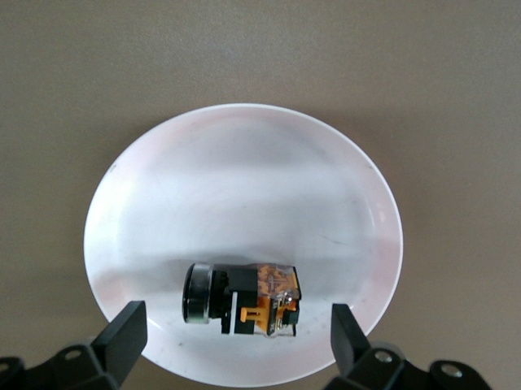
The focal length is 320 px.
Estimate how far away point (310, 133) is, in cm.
17.0
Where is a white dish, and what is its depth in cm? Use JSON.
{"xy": [229, 183], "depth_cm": 18.6}
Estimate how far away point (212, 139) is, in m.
0.175
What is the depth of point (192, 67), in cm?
17.0
